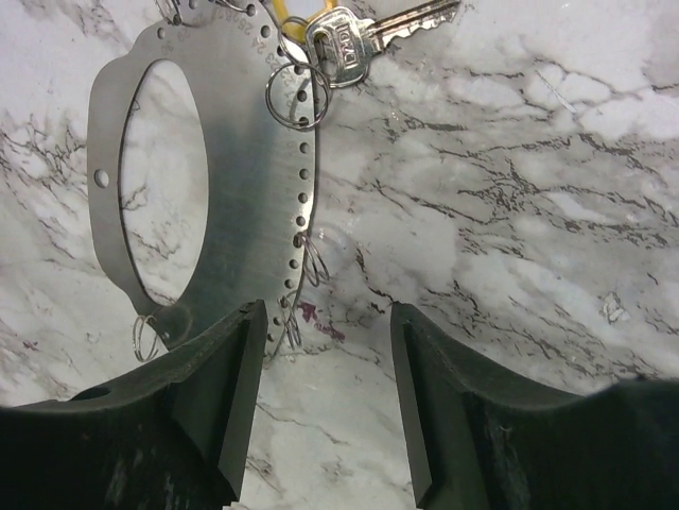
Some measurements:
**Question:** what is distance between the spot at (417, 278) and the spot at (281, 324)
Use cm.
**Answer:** 6.6

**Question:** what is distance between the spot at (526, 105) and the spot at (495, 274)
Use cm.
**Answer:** 5.8

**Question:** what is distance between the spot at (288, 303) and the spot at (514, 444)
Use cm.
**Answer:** 14.4

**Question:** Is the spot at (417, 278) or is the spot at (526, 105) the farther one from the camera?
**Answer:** spot at (417, 278)

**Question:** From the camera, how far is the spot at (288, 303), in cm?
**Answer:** 18.5

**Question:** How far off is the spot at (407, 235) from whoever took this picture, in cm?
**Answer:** 15.8

